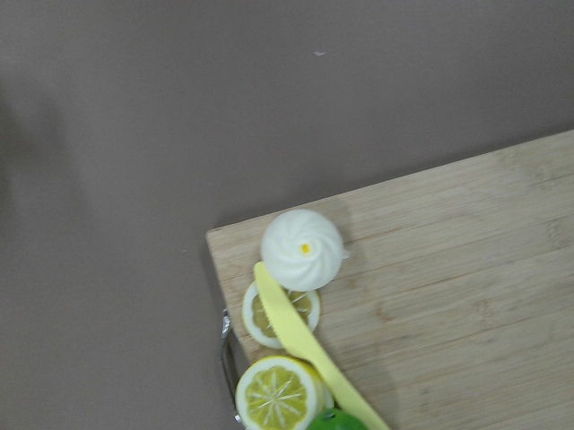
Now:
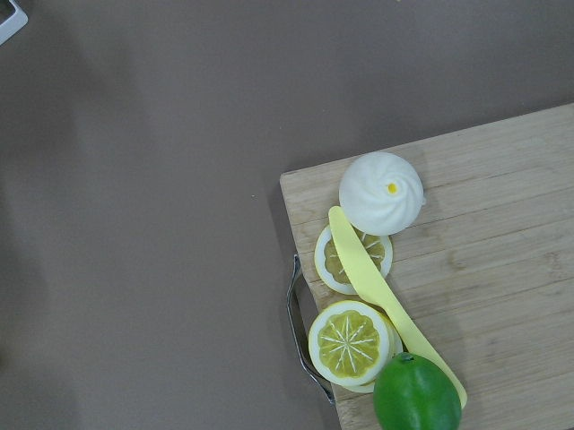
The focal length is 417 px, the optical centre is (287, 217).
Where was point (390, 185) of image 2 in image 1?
[304, 246]
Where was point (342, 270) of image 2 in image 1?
[269, 325]
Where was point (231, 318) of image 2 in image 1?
[168, 374]
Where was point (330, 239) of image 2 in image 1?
[257, 294]
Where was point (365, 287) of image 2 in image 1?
[292, 342]
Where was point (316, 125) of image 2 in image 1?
[246, 181]
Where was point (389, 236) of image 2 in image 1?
[315, 290]
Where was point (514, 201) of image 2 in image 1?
[441, 249]
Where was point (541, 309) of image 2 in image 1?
[472, 357]
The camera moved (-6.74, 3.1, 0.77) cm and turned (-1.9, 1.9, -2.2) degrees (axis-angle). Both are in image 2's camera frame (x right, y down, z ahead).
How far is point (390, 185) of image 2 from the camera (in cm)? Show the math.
In image 1: (304, 246)
Lens distortion: small
With the camera's turn undone = (304, 246) rotated by (1.9, -1.9, 2.2) degrees = (289, 232)
Shift in x = 289 - 390 = -101 px
Pixels from centre = 289 - 287 = 2 px
Depth = (focal length · move right - pixels from centre · move ahead) / shift = (417 · (-6.74) - 2 · 0.77) / (-101) = (-2810.58 - 1.54) / (-101) = -2812.12 / (-101) = 27.8 cm
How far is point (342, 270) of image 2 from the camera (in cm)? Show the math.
In image 1: (269, 325)
Lens distortion: small
With the camera's turn undone = (269, 325) rotated by (1.9, -1.9, 2.2) degrees = (251, 310)
Shift in x = 251 - 342 = -91 px
Pixels from centre = 251 - 287 = -36 px
Depth = (focal length · move right - pixels from centre · move ahead) / shift = (417 · (-6.74) - (-36) · 0.77) / (-91) = (-2810.58 - (-27.72)) / (-91) = -2782.86 / (-91) = 30.6 cm
